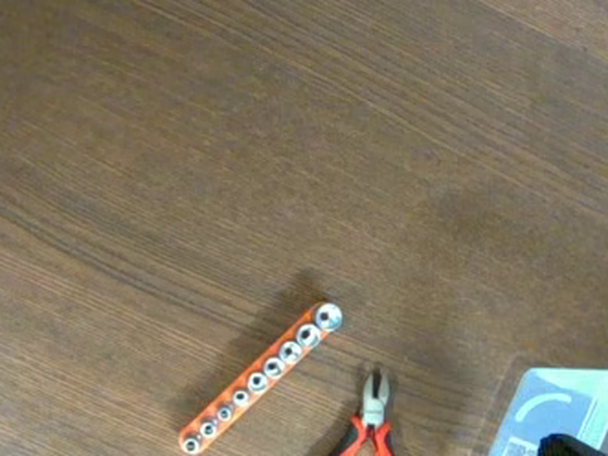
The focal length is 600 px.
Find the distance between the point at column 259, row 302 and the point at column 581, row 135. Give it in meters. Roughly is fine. ~0.25 metres
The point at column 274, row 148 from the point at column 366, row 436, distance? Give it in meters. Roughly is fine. ~0.19 metres
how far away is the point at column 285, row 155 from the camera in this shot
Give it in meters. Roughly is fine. ~0.38 metres
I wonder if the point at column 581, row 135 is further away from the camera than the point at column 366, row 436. Yes
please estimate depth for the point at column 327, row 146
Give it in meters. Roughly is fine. ~0.39 metres
